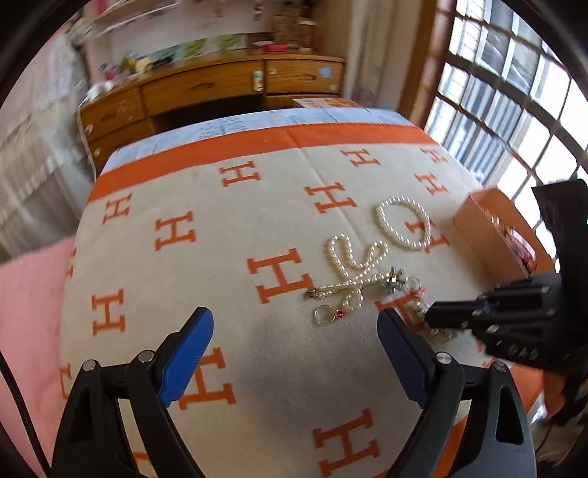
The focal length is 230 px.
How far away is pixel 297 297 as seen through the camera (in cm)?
18.0

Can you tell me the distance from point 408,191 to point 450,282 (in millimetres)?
134

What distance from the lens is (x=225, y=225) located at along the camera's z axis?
21.9cm

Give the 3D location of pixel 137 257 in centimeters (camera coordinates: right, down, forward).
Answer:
(-15.8, 0.8, 19.2)

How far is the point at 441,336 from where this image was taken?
6.28 inches

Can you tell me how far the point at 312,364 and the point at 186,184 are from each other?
0.804ft

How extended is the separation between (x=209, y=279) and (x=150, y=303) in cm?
6.1

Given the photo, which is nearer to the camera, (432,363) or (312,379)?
(432,363)

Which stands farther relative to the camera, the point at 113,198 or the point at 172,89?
the point at 172,89

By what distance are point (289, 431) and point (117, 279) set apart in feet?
0.676

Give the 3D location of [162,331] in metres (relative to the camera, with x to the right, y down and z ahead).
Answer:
(-0.107, 0.067, 0.155)

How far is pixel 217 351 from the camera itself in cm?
15.1

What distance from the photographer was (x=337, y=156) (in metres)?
0.297

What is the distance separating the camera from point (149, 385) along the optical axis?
55 millimetres

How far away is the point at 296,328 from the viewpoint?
6.52 inches

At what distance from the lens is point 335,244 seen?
0.211 metres

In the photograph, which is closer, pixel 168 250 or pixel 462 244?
pixel 168 250

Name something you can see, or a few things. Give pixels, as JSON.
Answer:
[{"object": "pearl strand", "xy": [352, 265]}]
